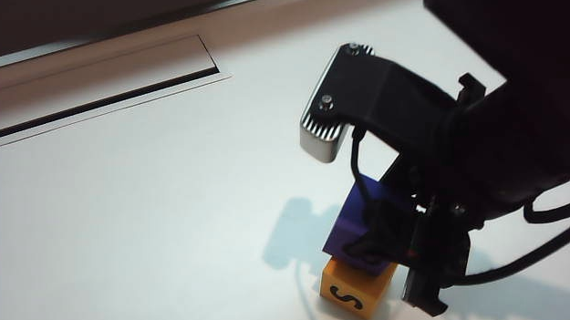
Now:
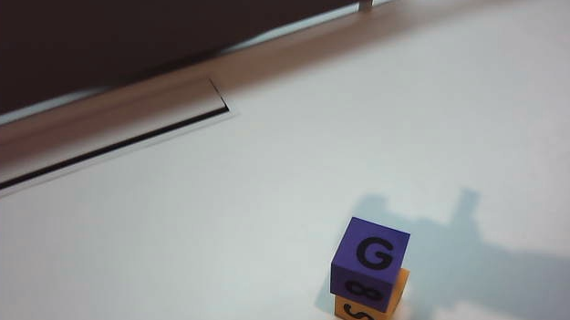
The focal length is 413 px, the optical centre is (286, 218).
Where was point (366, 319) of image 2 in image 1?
[353, 302]
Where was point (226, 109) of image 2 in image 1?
[216, 70]
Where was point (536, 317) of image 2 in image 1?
[529, 307]
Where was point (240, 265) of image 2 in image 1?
[223, 240]
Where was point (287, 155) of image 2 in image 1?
[279, 124]
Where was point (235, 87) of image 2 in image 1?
[225, 46]
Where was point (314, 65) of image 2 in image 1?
[311, 27]
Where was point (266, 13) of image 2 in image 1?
out of view
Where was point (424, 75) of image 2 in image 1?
[428, 44]
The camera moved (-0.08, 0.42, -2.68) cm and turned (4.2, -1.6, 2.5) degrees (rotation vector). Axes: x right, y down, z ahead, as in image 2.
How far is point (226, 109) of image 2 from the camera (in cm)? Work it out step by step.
In image 1: (216, 70)
Lens distortion: small
Without the rotation = (216, 70) rotated by (-4.2, 1.6, -2.5) degrees = (224, 107)
Disparity in x = 224 - 226 = -2 px, too small to triangulate
Estimated depth ≈ 61.6 cm
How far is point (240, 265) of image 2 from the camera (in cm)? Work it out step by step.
In image 1: (223, 240)
Lens distortion: small
Without the rotation = (223, 240) rotated by (-4.2, 1.6, -2.5) degrees = (236, 273)
Disparity in y = 273 - 265 = 8 px, too small to triangulate
Estimated depth ≈ 45.2 cm
